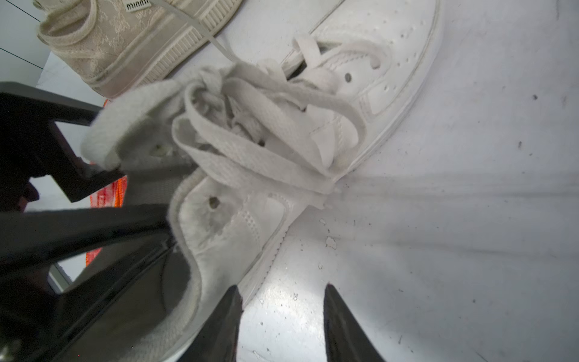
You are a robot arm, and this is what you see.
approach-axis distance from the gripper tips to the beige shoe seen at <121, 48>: 7.4 inches
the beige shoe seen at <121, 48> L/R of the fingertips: Left
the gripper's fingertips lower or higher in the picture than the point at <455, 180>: Lower
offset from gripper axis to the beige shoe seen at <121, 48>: Left by 6.8 inches, up by 4.3 inches
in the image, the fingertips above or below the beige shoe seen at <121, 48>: Below
